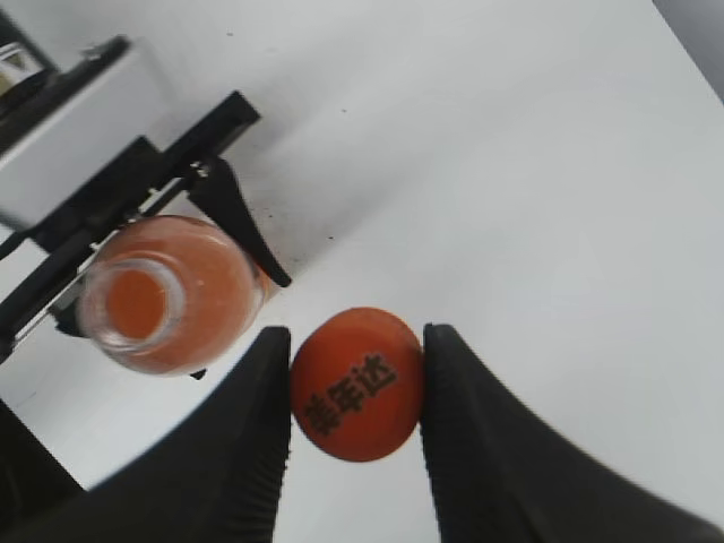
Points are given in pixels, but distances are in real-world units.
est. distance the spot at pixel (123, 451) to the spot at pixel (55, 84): 0.27 metres
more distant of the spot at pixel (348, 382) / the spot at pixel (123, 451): the spot at pixel (123, 451)
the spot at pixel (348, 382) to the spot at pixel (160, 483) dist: 0.05 metres
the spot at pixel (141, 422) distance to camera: 0.37 metres
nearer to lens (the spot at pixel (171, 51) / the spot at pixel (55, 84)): the spot at pixel (55, 84)
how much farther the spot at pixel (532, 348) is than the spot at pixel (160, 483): 0.35 metres
